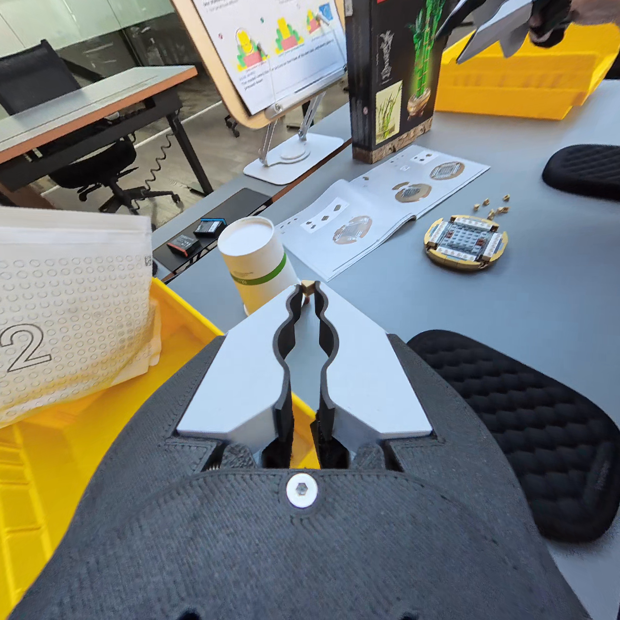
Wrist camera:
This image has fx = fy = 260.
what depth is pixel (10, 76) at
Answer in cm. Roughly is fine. 152
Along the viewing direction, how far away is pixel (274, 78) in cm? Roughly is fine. 45
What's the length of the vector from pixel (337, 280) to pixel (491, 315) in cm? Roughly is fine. 20
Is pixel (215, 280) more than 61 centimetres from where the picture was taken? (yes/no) No.
